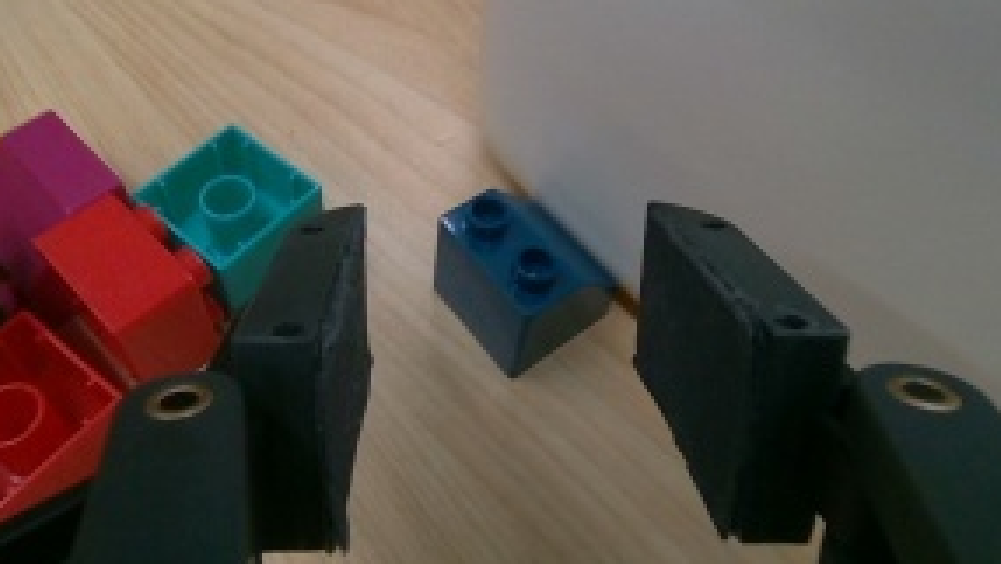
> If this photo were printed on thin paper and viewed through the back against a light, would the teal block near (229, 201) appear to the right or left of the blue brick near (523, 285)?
Right
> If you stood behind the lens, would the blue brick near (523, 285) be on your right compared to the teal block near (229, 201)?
Yes
